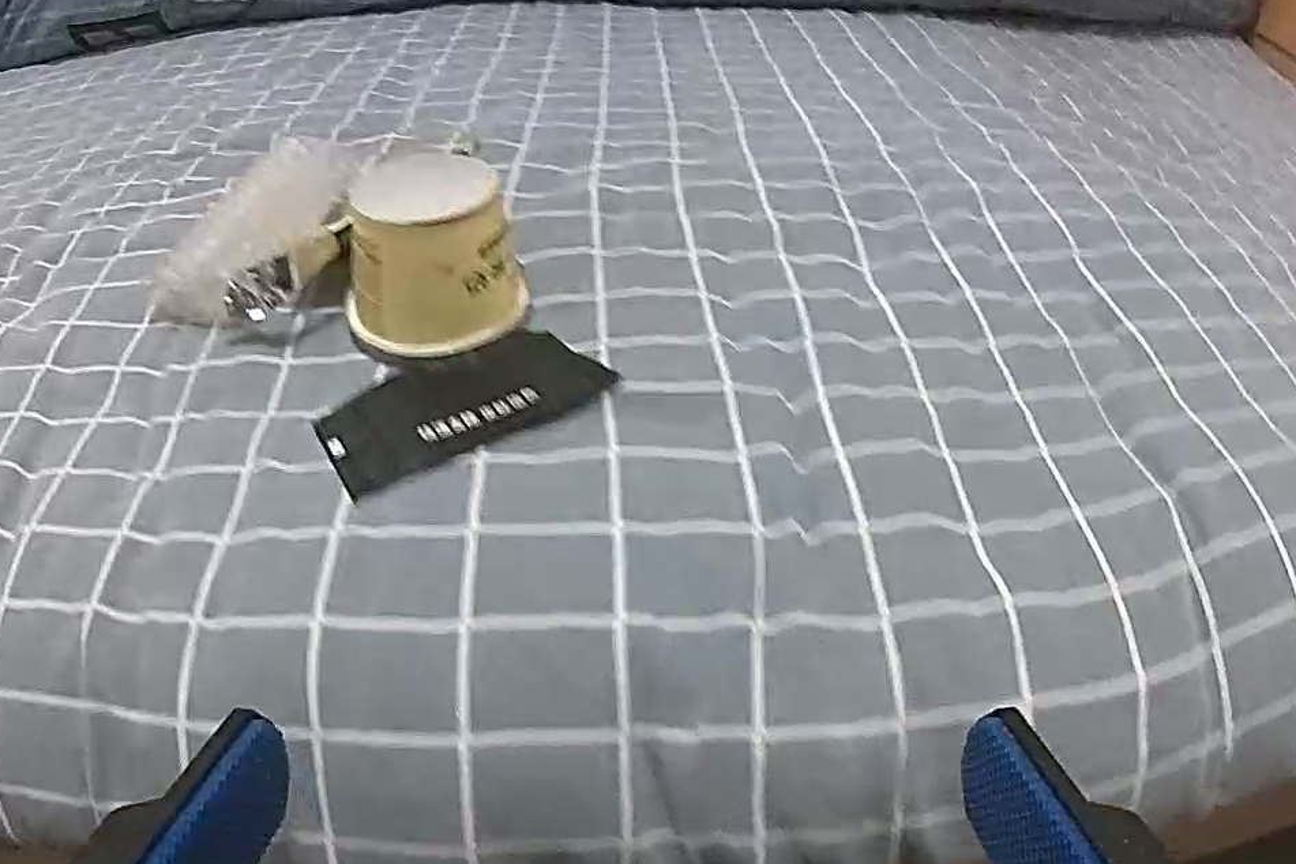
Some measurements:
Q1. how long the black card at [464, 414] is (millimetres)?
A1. Looks like 115 millimetres.

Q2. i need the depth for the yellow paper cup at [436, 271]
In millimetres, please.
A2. Its depth is about 335 millimetres.

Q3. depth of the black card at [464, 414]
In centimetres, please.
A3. Maybe 32.7 centimetres.

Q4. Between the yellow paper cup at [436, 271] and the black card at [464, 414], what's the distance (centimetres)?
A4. My estimate is 6.3 centimetres.

